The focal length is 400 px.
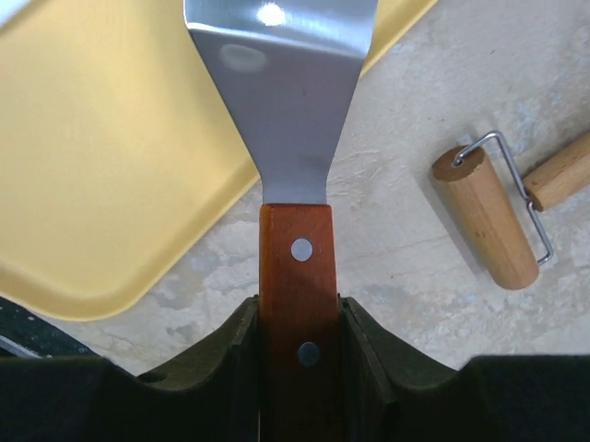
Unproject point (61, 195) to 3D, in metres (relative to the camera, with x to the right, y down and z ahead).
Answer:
(-0.110, -0.012, 0.190)

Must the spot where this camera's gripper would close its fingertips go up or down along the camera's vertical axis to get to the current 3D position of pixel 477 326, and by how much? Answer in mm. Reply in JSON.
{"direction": "down", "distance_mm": 55}

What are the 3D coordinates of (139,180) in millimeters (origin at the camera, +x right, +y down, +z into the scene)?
(-75, -19, 195)

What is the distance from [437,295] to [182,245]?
0.587 ft

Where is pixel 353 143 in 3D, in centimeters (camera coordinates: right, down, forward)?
(3.1, -4.1, 21.2)

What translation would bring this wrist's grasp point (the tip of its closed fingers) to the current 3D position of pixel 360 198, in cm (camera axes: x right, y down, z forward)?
(3.5, -4.1, 8.2)

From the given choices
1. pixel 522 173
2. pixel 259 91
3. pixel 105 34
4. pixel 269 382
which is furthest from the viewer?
pixel 522 173

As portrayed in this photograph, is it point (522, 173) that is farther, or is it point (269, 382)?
point (522, 173)

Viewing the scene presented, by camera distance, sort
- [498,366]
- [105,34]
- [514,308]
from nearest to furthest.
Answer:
[498,366], [105,34], [514,308]

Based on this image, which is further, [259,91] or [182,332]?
[182,332]

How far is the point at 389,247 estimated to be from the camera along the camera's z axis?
9.89 inches

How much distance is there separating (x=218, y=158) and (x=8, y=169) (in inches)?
3.60

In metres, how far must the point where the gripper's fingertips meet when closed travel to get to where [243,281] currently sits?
0.097

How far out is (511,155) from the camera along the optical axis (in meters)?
0.216

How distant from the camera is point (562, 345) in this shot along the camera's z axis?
347 mm

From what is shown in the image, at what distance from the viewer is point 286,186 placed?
0.130 meters

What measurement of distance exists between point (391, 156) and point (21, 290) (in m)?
0.207

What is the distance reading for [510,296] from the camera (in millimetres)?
299

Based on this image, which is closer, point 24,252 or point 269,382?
point 269,382

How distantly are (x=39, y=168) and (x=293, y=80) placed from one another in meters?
0.130

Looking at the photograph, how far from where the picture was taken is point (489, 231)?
226 mm

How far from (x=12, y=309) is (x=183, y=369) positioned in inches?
7.73

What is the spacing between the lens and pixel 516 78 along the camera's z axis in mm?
215

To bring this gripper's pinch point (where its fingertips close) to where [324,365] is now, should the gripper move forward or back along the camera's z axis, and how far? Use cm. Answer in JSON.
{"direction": "back", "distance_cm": 4.2}

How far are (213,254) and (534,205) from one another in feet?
0.635

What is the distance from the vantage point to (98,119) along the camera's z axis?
0.178 metres

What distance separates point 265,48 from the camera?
12.0 cm
